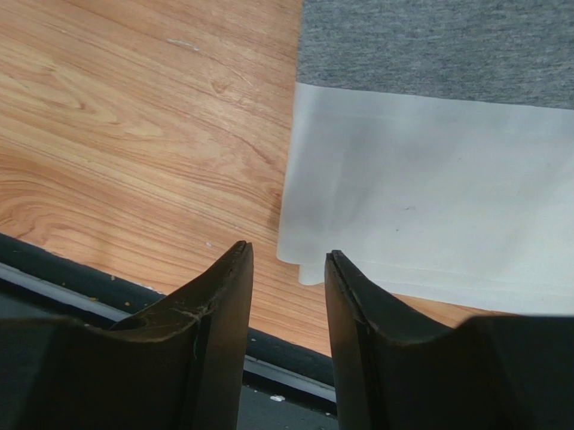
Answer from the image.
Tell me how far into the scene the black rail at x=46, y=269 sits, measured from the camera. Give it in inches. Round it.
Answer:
8 in
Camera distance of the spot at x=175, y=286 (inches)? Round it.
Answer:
8 in
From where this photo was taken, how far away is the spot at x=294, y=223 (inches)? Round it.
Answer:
7 in
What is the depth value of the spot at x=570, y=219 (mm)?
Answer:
148 mm
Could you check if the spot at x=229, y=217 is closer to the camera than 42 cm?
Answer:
yes
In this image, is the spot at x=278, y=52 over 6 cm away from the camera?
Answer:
yes
